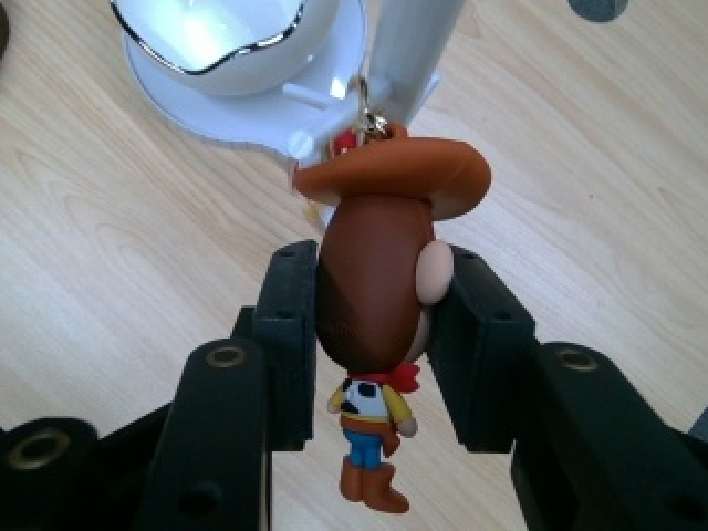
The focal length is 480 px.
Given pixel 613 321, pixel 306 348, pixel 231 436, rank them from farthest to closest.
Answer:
pixel 613 321, pixel 306 348, pixel 231 436

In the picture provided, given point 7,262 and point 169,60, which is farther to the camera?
point 7,262

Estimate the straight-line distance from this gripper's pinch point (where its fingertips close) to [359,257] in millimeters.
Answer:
24

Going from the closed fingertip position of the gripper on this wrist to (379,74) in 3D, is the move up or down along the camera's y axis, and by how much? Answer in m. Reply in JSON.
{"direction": "up", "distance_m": 0.061}

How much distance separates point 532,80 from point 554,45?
0.110 feet

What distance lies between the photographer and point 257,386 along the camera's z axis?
65 mm

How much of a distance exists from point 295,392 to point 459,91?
0.322 metres

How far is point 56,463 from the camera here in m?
0.054

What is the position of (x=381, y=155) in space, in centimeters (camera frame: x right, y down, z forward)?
(0.5, -1.9, 8.5)

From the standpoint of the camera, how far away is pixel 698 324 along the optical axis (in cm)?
35.1

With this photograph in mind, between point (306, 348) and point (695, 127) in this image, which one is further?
point (695, 127)

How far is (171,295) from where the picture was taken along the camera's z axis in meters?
0.321

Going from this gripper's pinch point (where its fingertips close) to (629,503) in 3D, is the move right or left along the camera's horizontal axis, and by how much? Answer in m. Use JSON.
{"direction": "right", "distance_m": 0.023}

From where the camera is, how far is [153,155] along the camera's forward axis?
0.329 m

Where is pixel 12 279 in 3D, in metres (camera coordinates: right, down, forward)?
(-0.231, 0.010, 0.313)

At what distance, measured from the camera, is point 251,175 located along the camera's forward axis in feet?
1.093

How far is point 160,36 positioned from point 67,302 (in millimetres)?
182

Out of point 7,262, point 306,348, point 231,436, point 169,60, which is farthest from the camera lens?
point 7,262

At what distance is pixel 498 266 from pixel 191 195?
0.220 m

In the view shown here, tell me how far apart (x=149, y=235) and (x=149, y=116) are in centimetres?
8.5

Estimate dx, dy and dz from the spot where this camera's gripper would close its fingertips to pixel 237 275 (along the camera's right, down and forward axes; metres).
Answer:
(-0.083, 0.000, 0.214)

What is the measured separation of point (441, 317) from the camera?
9.3cm

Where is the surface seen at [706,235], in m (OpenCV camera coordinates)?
(0.256, -0.022, 0.358)

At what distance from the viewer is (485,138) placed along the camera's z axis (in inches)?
13.80

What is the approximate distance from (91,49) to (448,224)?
281 mm

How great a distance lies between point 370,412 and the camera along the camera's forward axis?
0.089 metres

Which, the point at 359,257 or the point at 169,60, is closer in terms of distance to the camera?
the point at 359,257
